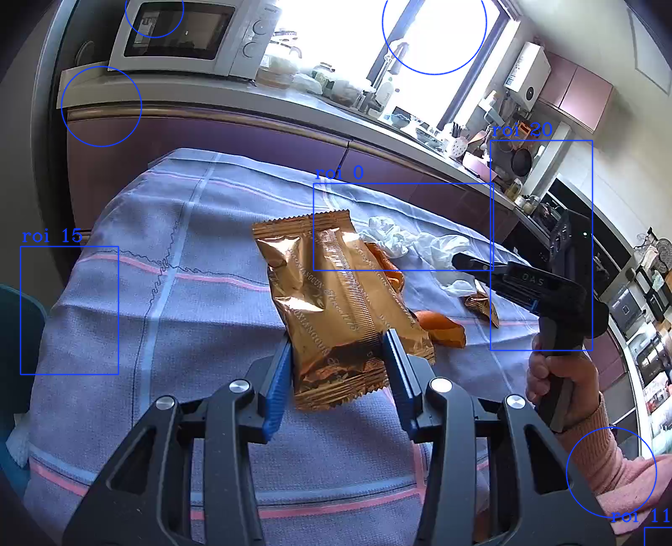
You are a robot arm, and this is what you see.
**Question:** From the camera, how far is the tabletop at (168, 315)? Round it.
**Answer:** 14 centimeters

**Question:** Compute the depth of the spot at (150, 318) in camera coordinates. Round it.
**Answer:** 13 centimeters

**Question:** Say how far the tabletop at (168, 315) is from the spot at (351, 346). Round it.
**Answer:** 12 centimeters

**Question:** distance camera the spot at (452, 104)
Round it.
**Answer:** 144 centimeters

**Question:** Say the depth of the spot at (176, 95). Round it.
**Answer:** 35 centimeters

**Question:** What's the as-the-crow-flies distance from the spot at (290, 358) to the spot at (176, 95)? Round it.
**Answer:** 55 centimeters

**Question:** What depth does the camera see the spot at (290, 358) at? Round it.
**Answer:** 11 centimeters

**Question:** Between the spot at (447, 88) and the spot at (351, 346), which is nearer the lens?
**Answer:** the spot at (351, 346)

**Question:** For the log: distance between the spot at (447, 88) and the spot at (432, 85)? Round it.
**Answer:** 15 centimeters

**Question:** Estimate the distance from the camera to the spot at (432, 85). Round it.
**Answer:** 128 centimeters

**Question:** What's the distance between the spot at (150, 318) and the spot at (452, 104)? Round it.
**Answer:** 202 centimeters

